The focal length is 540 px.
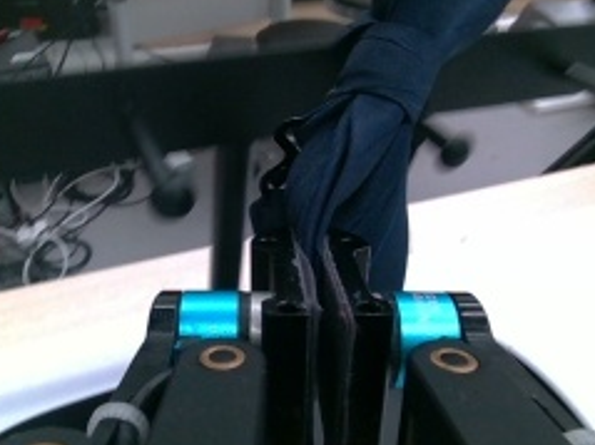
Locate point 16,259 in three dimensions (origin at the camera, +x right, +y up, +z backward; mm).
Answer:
(-693, -91, -1272)

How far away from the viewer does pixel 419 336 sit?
0.08 meters

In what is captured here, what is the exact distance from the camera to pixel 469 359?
7.4 centimetres

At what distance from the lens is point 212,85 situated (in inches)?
5.34

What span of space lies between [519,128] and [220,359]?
7.869 feet

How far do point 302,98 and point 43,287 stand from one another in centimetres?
28.1

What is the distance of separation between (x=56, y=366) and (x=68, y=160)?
0.20m

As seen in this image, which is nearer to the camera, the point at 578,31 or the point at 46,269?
the point at 578,31

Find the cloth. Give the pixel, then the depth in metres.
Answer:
[369, 137], 0.101 metres

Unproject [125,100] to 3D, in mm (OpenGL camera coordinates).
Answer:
(-41, 29, -127)

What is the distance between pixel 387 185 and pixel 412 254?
0.935ft

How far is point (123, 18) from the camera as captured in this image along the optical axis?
5.214 feet

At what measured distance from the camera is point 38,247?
1287mm

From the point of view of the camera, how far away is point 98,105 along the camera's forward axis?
12.4 cm

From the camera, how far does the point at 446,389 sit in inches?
2.63

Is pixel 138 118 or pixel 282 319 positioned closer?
pixel 282 319

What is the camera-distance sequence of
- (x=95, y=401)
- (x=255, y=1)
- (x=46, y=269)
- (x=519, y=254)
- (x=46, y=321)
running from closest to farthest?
(x=95, y=401)
(x=46, y=321)
(x=519, y=254)
(x=46, y=269)
(x=255, y=1)

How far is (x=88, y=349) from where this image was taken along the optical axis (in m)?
0.30
